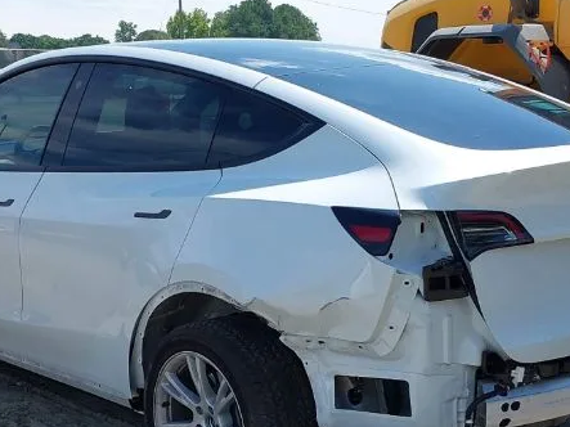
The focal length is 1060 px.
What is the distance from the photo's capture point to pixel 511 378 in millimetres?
3464

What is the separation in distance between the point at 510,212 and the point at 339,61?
1.32 meters

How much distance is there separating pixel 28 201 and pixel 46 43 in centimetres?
6457

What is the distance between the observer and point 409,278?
334 centimetres

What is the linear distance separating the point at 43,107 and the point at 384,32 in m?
7.53

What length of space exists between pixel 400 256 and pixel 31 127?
224 centimetres

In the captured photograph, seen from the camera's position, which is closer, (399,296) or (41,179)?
(399,296)

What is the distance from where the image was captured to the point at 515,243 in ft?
11.4

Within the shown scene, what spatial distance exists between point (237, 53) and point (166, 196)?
79 centimetres

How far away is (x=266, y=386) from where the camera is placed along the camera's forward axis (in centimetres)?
363

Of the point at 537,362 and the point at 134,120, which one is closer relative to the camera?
the point at 537,362

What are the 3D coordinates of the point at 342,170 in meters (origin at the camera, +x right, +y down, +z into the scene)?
(0.20, -0.15, 3.67)

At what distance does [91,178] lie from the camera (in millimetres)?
4442

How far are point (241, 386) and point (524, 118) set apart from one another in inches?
61.1

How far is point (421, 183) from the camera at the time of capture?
3.46 metres

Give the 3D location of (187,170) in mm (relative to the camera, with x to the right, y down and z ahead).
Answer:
(-380, -166, 4108)

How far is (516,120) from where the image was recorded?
4.15 metres

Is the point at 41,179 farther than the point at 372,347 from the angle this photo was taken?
Yes

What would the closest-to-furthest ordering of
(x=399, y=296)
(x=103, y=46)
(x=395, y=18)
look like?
(x=399, y=296) < (x=103, y=46) < (x=395, y=18)

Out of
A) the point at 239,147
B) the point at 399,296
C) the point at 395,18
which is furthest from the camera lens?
the point at 395,18

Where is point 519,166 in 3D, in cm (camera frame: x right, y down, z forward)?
(79, -16, 359)

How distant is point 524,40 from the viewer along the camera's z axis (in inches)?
366

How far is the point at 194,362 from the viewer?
154 inches
